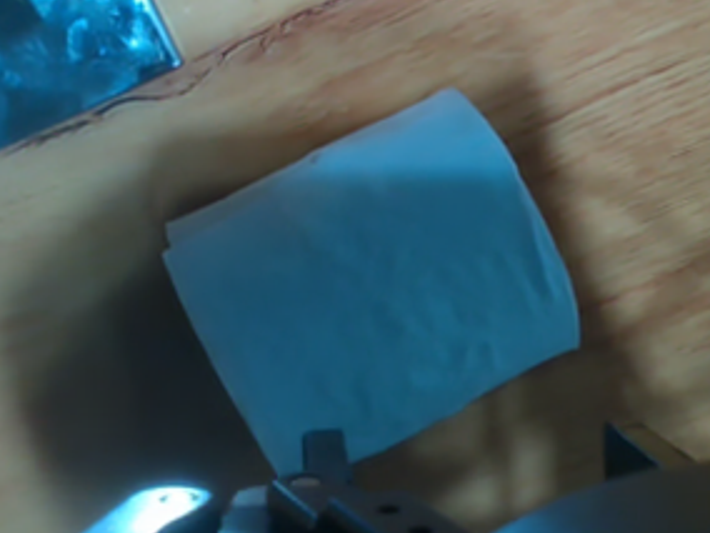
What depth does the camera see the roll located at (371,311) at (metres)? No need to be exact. 0.34 m
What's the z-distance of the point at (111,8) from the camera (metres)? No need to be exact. 0.38 m
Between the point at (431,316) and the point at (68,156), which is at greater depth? The point at (68,156)
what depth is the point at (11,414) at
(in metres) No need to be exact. 0.41 m
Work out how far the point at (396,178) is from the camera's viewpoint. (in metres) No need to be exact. 0.34 m
